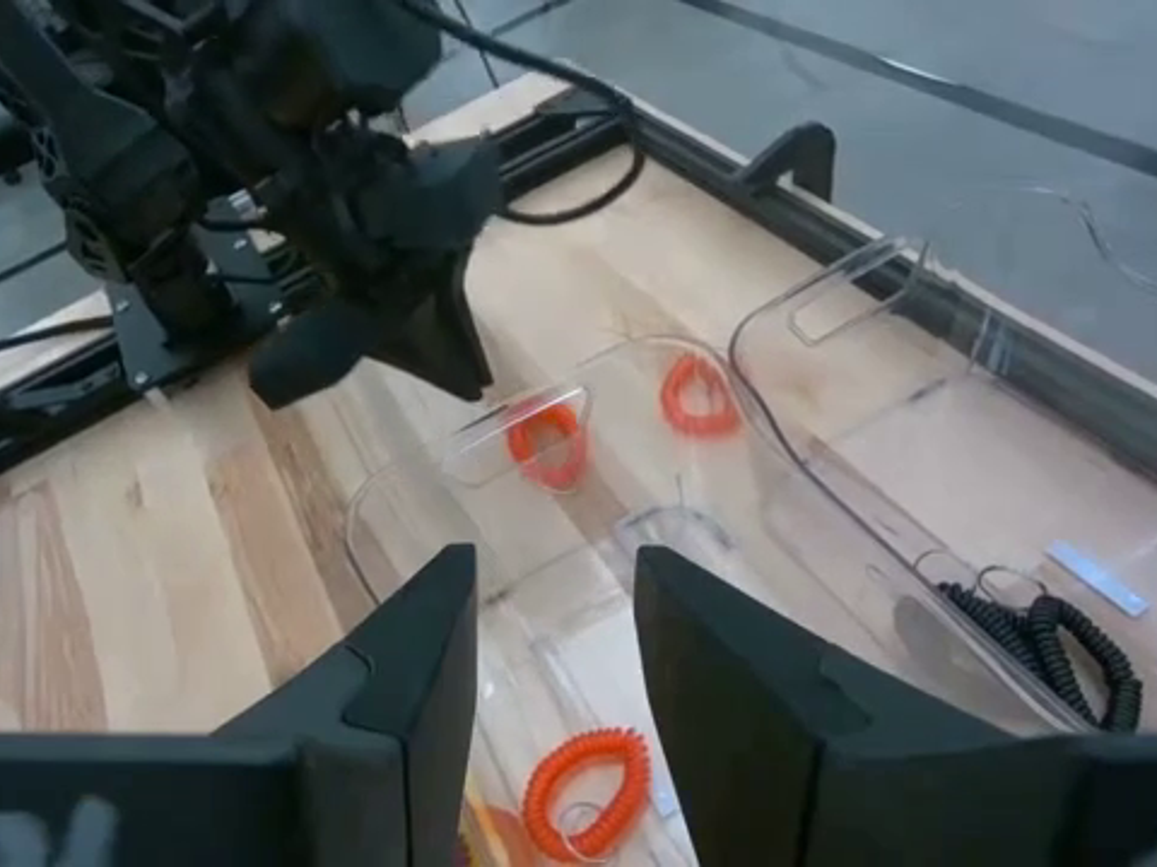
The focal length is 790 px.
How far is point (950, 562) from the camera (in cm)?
34.5
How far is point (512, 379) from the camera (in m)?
0.489
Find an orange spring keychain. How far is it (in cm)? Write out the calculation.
Position in the image: (717, 422)
Edge pixels: (664, 408), (728, 387)
Size in the image = sqrt((728 - 664)^2 + (408 - 387)^2) = 67 px
True size ≈ 3.8 cm
Distance = focal length * true size / size in the image = 790 * 3.8 / 67 = 44.8 cm
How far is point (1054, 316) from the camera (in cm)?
37.7
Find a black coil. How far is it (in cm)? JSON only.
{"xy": [1023, 634], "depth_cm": 30.7}
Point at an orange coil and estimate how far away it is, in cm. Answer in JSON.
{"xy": [611, 745], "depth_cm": 32.7}
